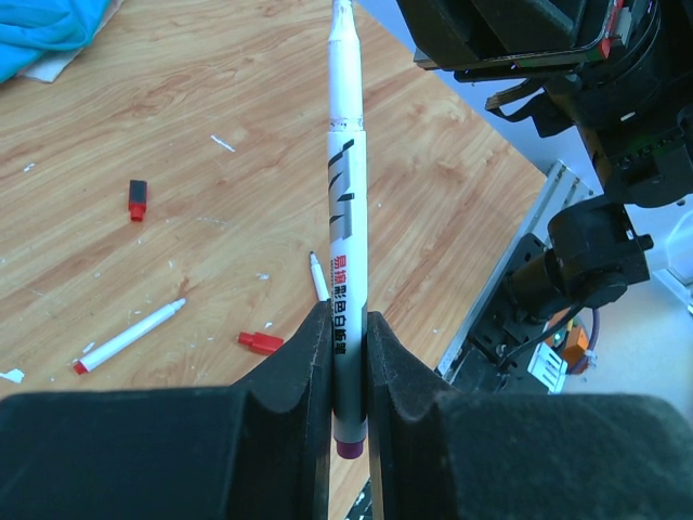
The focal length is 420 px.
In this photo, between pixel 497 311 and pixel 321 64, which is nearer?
pixel 497 311

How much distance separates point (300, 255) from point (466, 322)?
18.4 cm

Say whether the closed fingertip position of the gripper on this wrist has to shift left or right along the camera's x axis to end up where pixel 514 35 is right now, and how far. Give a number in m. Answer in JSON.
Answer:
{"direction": "right", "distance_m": 0.051}

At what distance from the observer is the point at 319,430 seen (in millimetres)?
88

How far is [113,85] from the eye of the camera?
1.263 ft

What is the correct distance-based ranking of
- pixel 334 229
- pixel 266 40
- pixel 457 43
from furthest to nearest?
pixel 266 40 > pixel 457 43 > pixel 334 229

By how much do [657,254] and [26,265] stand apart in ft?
1.628

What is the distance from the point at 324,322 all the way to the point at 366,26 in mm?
620

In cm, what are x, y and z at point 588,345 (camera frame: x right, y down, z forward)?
(27.4, 9.4, 48.9)

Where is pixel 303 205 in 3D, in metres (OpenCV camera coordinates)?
(-0.048, -0.057, 0.415)

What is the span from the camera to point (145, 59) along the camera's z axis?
0.416 m

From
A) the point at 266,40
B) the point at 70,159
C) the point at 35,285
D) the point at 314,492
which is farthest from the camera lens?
the point at 266,40

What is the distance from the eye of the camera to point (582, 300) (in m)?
0.383

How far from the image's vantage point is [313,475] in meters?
0.077

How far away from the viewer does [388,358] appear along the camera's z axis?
0.097 metres

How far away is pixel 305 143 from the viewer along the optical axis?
17.94 inches

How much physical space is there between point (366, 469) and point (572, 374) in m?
0.275

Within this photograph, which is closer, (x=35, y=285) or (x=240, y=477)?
(x=240, y=477)

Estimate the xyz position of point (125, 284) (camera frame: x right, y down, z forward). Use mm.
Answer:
(-168, 15, 309)

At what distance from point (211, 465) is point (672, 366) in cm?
68.5

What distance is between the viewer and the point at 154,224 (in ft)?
1.117

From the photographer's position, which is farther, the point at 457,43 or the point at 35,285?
the point at 35,285

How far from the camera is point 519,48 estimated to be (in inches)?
5.34

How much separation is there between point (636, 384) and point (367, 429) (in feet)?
1.707

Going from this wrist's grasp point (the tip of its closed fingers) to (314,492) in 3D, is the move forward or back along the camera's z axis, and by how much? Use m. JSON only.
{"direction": "back", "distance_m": 0.070}

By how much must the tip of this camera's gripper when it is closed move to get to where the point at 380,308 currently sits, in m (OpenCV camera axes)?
(0.026, 0.023, 0.248)

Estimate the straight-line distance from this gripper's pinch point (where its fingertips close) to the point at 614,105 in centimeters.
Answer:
17.8
